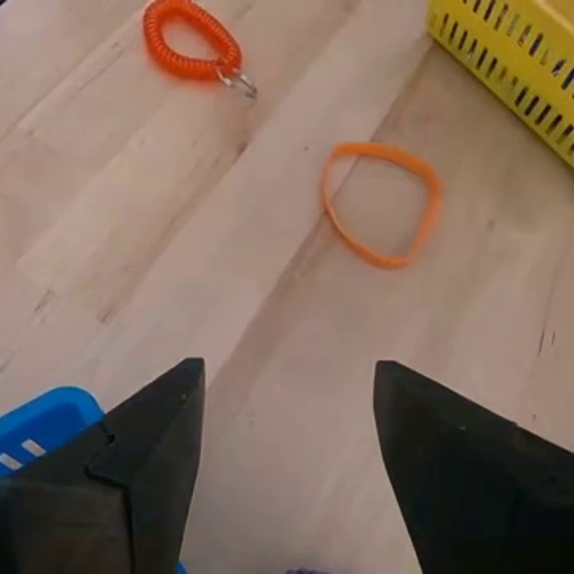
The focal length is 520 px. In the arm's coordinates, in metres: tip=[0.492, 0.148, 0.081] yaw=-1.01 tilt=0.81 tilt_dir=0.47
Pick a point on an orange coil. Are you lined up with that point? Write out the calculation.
Orange coil: at (195, 39)
Spot straight below the gripper: (257, 442)
Offset right in the image ≈ -0.031 m
Offset up in the image ≈ 0.199 m
Image right, in the arm's axes = (cos(yaw), sin(yaw)) = (cos(-1.01), sin(-1.01)) = (0.532, -0.847)
Image up, in the arm's axes = (-sin(yaw), cos(yaw)) = (0.847, 0.532)
Move = offset right · image right + offset up · image up = -0.031 · (0.532, -0.847) + 0.199 · (0.847, 0.532) = (0.152, 0.132) m
Goal = tip + move = (0.492, 0.148) + (0.152, 0.132) = (0.644, 0.280) m
Length of the move = √(0.152² + 0.132²) = 0.201 m
Lined up (within 0.02 m)? 0.201 ≥ 0.02, so no
